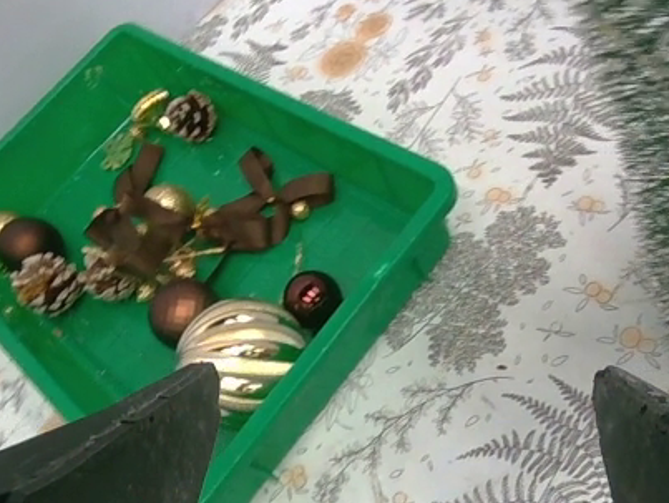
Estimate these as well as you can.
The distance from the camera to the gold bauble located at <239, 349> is 352 millimeters.
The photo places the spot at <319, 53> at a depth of 565 millimeters.
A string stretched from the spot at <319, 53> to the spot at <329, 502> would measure 370 millimeters.
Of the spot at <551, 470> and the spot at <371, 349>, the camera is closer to the spot at <551, 470>.
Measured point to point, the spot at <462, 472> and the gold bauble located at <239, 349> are 137 millimeters apart.
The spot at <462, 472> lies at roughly 340 millimeters from the camera.
